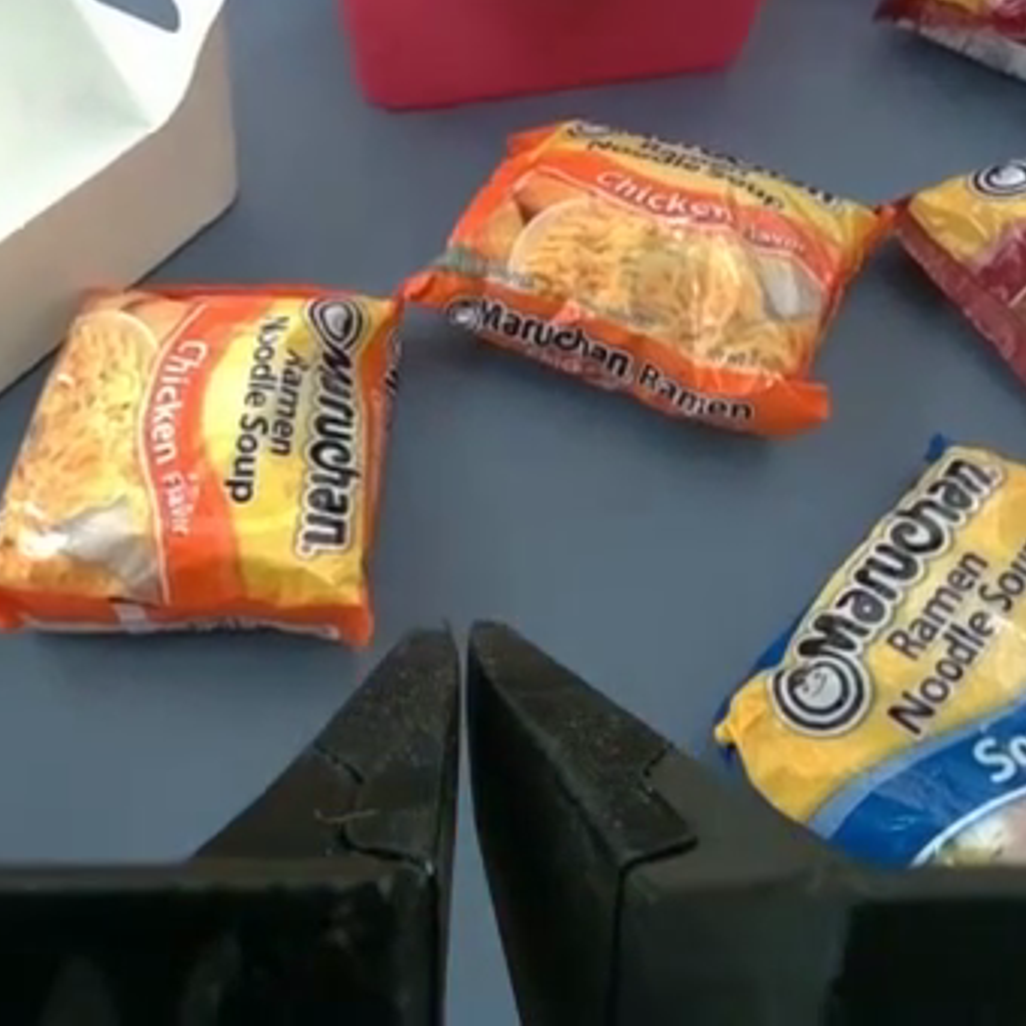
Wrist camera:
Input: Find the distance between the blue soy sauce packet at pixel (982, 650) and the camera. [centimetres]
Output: About 23.2cm from the camera.
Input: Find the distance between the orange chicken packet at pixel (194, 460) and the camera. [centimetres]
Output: About 27.4cm from the camera.
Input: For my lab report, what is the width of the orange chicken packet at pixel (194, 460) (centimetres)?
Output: Roughly 10.6cm.
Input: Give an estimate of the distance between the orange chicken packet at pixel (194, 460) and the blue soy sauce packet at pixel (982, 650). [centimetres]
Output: About 20.5cm, straight-line.
